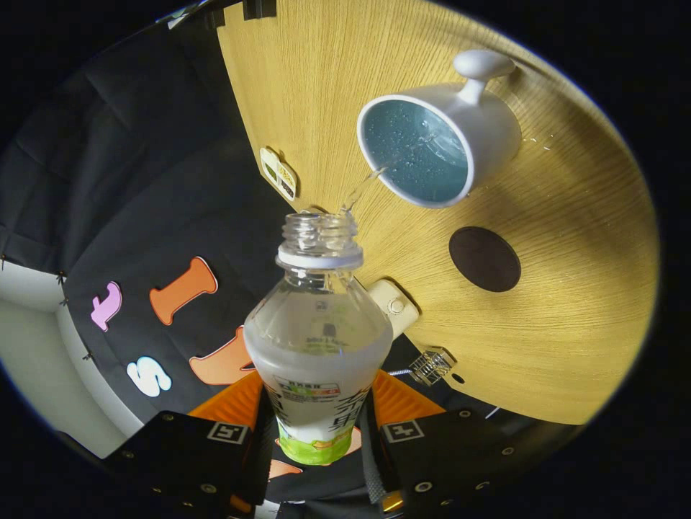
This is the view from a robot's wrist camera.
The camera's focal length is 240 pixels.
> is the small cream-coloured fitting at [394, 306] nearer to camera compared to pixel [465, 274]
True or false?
false
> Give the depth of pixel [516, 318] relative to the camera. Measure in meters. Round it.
0.26 meters
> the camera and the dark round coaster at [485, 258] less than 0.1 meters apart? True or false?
false
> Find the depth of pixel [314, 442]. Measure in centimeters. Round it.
10 centimeters
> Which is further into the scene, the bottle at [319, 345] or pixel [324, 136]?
pixel [324, 136]
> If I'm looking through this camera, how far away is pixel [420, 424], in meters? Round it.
0.07 meters
